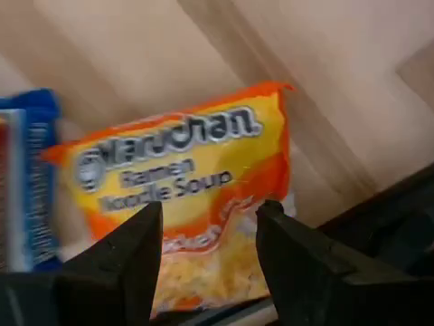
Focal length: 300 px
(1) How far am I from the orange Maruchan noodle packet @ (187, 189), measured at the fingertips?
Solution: 3.3 centimeters
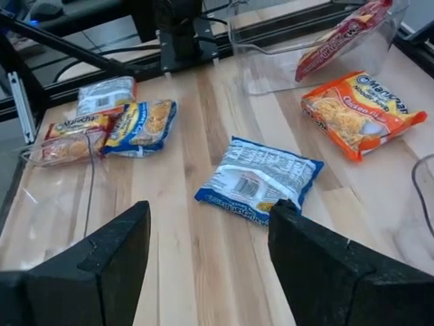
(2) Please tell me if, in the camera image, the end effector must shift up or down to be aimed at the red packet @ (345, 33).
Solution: up
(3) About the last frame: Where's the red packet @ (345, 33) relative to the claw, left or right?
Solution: right
